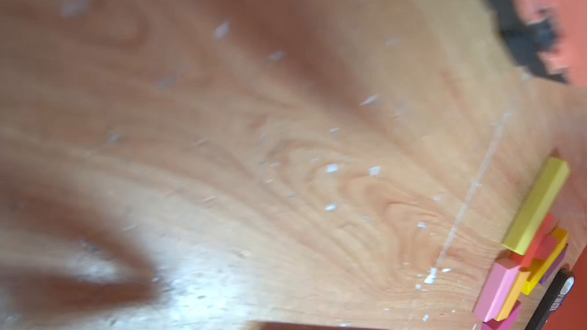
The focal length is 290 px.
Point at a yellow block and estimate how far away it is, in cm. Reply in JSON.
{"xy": [553, 176], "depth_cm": 26.9}
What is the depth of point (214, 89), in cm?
8.9
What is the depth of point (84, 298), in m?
0.089
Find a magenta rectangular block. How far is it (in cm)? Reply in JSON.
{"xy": [503, 272], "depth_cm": 28.6}
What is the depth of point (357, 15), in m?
0.108
